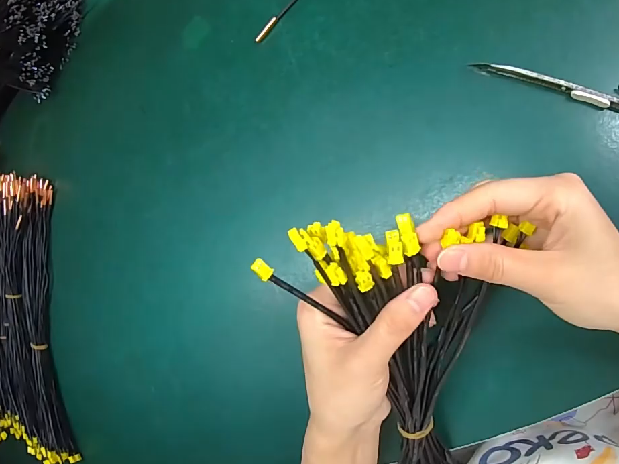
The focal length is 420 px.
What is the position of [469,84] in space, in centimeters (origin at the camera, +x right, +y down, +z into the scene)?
(10.8, -10.4, 25.9)

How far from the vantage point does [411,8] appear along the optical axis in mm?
272

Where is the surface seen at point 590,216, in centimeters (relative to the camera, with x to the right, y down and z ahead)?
(12.4, -0.7, 15.3)

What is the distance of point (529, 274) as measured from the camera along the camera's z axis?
0.527ft

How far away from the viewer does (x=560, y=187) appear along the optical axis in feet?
0.52

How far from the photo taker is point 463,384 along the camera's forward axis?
26.8cm

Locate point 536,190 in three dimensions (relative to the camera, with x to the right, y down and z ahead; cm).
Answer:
(10.0, -1.9, 16.3)

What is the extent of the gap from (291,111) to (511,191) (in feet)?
0.64

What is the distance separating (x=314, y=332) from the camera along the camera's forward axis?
217mm

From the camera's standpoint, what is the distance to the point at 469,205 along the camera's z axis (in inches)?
6.85

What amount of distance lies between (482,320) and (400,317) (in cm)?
10.0

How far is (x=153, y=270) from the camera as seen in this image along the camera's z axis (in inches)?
14.89

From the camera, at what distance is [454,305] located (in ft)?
0.68

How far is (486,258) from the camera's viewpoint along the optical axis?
0.17m

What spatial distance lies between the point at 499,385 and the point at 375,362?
126mm
